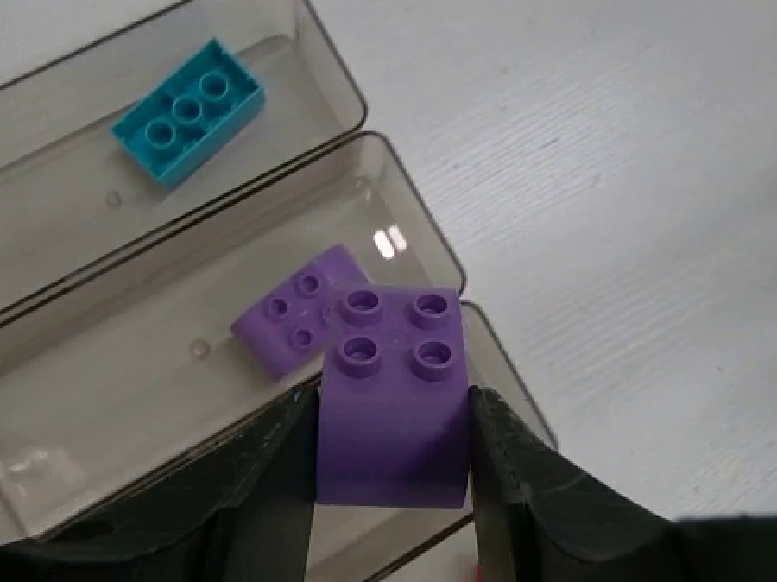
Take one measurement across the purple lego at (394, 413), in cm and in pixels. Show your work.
Physical span ~ 5.2 cm
Opposite edges: (390, 506), (401, 289)
Span in the image = sqrt((401 - 390)**2 + (506 - 289)**2) = 217 px
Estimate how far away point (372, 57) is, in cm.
33.6
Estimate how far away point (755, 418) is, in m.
0.357
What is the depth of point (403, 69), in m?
0.338
